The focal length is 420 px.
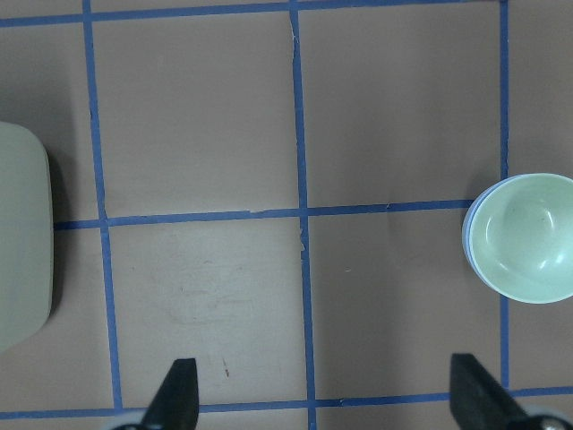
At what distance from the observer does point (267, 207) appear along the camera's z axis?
1.643ft

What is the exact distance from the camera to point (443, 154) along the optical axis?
0.49 metres

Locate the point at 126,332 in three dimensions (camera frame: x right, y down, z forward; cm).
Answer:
(-20.0, 14.3, 51.3)

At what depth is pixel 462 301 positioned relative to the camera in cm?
50.9

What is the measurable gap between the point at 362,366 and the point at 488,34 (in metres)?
0.42

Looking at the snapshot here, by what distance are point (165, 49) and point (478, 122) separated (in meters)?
0.38

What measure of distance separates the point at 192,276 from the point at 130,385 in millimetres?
160

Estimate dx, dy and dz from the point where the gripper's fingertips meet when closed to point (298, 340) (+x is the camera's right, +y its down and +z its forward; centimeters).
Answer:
(0.0, 9.6, 35.3)

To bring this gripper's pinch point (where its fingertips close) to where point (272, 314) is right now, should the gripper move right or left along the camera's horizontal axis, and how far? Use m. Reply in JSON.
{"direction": "left", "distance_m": 0.032}

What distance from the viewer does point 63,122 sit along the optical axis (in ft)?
1.62

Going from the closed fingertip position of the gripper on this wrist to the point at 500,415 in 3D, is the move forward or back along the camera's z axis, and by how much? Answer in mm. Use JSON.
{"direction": "back", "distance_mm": 50}

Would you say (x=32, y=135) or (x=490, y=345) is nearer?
(x=32, y=135)

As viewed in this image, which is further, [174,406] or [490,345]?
[490,345]

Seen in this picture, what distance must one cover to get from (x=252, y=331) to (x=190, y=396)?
0.39 m

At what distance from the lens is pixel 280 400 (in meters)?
0.52

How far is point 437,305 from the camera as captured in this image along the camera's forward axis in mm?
509

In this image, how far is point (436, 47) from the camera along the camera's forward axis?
48.5 centimetres

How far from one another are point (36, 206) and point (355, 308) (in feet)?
1.26

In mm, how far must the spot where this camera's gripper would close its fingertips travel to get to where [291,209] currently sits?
347

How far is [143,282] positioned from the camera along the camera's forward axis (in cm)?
50.8

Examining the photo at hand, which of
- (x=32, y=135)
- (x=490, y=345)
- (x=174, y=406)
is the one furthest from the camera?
(x=490, y=345)

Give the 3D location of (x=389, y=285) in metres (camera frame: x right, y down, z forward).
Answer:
(0.122, 0.084, 0.507)

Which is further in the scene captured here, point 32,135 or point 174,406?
point 32,135

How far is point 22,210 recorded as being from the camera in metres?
0.44

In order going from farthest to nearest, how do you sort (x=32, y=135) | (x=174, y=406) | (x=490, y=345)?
(x=490, y=345) → (x=32, y=135) → (x=174, y=406)

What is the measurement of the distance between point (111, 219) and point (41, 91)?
6.75 inches

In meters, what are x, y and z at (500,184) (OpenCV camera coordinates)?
(0.219, -0.033, 0.429)
